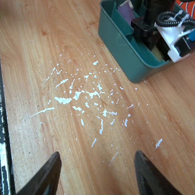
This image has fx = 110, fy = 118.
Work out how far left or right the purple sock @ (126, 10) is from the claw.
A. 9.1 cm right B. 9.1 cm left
A
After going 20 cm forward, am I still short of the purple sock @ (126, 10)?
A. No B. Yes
B
